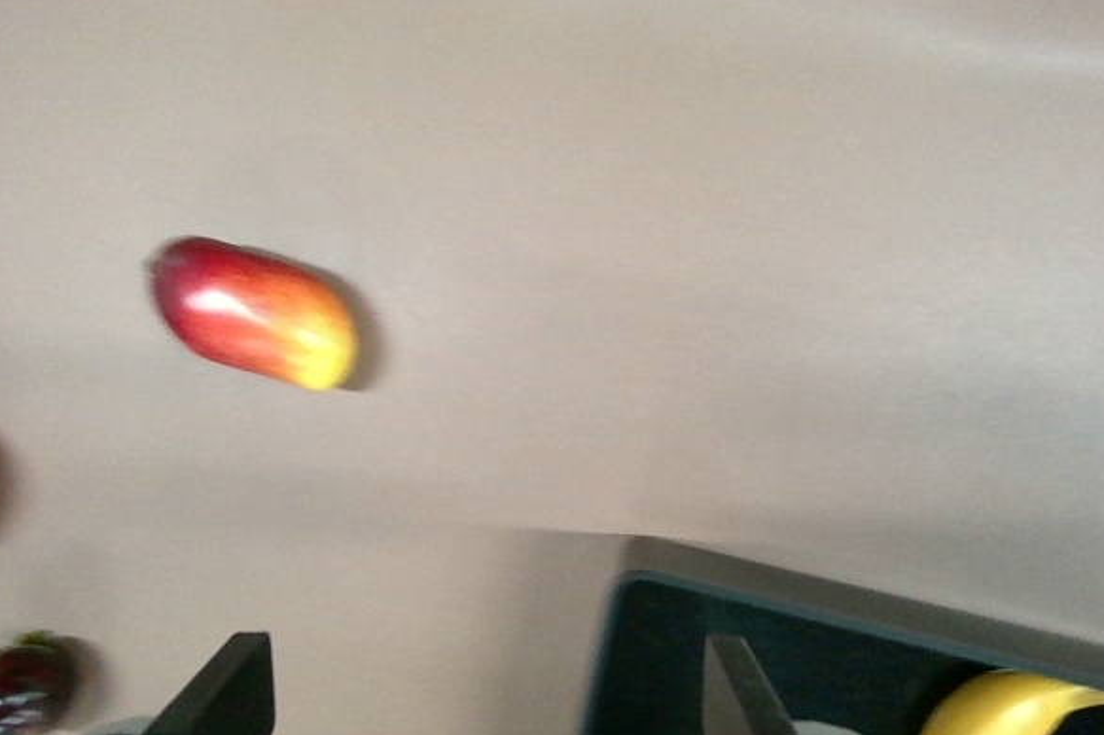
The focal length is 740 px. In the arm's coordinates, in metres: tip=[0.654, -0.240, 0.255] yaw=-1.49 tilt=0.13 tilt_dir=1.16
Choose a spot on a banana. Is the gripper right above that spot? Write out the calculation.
Banana: pixel (989, 728)
Spot straight below the gripper: (568, 492)
Error right in the picture ≈ 0.212 m
Error up in the picture ≈ -0.116 m
Picture right, in the arm's axes = (cos(yaw), sin(yaw)) = (cos(-1.49), sin(-1.49)) = (0.081, -0.997)
Picture up, in the arm's axes = (-sin(yaw), cos(yaw)) = (0.997, 0.081)
Move = error right · picture right + error up · picture up = 0.212 · (0.081, -0.997) + (-0.116) · (0.997, 0.081) = (-0.098, -0.221) m
New position = tip + move = (0.654, -0.240) + (-0.098, -0.221) = (0.556, -0.461) m
Distance to move = √((-0.098)² + (-0.221)²) = 0.242 m
Lined up (within 0.02 m)? 0.242 ≥ 0.02, so no
